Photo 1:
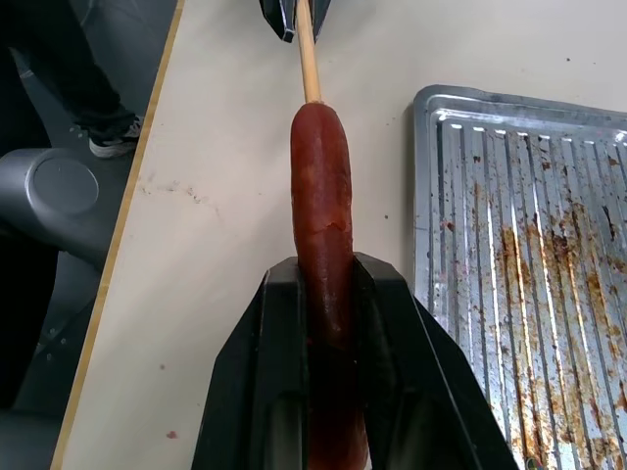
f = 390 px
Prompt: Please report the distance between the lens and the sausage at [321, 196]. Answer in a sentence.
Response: By my estimate, the sausage at [321, 196] is 3.6 in from the camera.

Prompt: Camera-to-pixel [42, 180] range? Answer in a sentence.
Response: Pixel [42, 180] lies at roughly 12.8 in from the camera.

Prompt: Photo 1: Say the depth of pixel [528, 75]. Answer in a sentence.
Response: By my estimate, pixel [528, 75] is 9.6 in from the camera.

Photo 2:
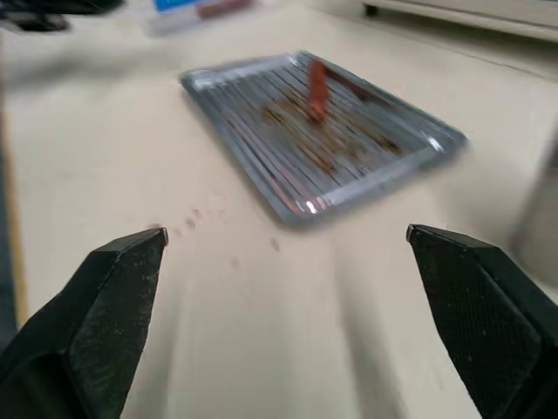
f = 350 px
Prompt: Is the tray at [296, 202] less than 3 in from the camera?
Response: no

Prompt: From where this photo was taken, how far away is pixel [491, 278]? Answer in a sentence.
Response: Pixel [491, 278] appears at a camera distance of 2.6 in.

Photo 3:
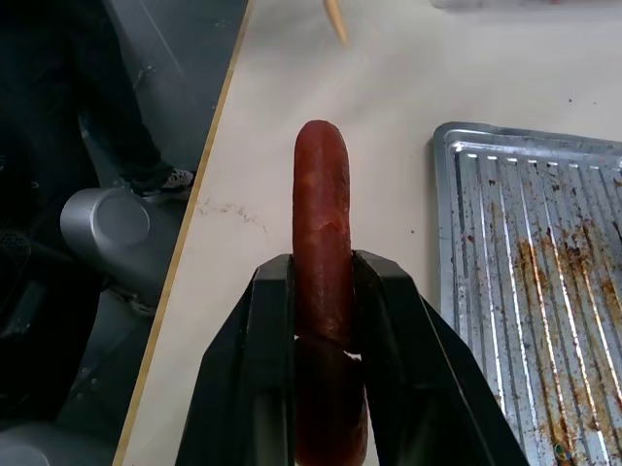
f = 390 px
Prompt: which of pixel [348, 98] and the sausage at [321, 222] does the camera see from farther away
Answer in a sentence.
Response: Of pixel [348, 98] and the sausage at [321, 222], the one sitting further away is pixel [348, 98].

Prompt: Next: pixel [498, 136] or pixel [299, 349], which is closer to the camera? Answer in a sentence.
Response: Looking at pixel [498, 136] and pixel [299, 349], what sits nearer the lens is pixel [299, 349].

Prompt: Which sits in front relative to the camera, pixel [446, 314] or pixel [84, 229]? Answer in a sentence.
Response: In the comparison between pixel [446, 314] and pixel [84, 229], the closer to the camera is pixel [446, 314].

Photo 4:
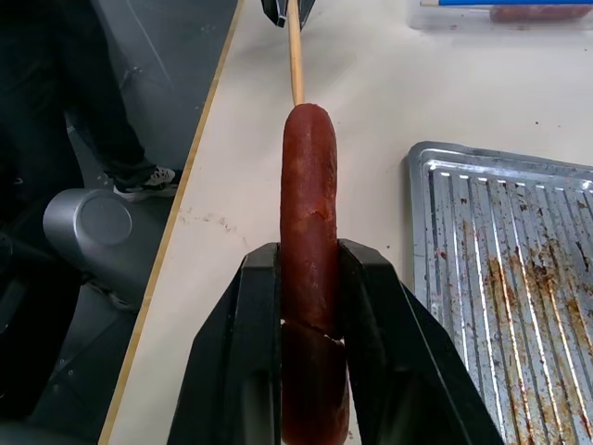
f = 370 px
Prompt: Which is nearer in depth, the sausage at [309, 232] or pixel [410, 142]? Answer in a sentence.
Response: Of the sausage at [309, 232] and pixel [410, 142], the lower depth value goes to the sausage at [309, 232].

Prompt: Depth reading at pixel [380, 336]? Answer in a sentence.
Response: The depth of pixel [380, 336] is 2.4 in.

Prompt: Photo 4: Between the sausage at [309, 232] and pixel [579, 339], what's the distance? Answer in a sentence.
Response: From the sausage at [309, 232] to pixel [579, 339] it is 7.3 in.

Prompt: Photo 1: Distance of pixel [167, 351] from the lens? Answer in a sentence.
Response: The image puts pixel [167, 351] at a depth of 7.0 in.

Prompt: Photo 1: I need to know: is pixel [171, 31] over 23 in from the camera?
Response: no

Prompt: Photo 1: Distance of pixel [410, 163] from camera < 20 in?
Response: yes

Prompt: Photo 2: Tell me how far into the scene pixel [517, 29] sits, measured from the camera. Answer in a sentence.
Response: In camera coordinates, pixel [517, 29] has a depth of 12.1 in.

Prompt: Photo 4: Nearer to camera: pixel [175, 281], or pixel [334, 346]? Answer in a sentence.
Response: Comparing how far pixel [175, 281] and pixel [334, 346] are from the camera, the nearer is pixel [334, 346].

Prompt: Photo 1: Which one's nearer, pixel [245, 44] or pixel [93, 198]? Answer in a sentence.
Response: Between pixel [245, 44] and pixel [93, 198], the one closer to the camera is pixel [245, 44].

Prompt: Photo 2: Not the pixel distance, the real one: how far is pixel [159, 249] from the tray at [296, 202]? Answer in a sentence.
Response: Taking depth into account, pixel [159, 249] and the tray at [296, 202] are 4.9 in apart.

